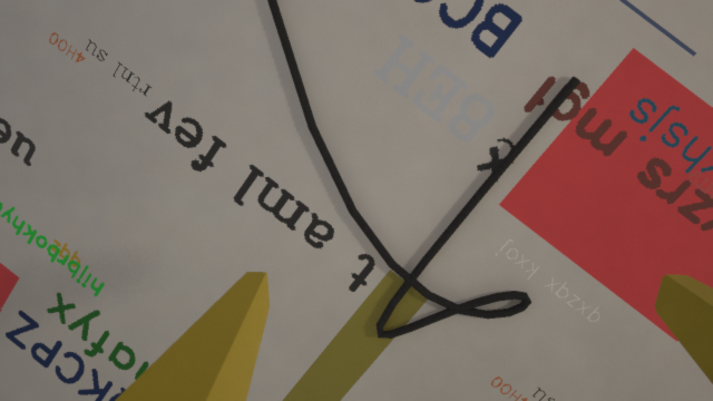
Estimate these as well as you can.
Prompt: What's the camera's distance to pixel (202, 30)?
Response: 23.5 cm

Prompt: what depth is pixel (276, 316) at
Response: 25.6 cm

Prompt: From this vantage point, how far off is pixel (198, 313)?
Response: 26.3 cm

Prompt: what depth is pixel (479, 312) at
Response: 23.4 cm

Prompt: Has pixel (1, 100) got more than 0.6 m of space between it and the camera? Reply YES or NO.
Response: NO

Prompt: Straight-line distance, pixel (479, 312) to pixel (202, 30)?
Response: 19.1 cm

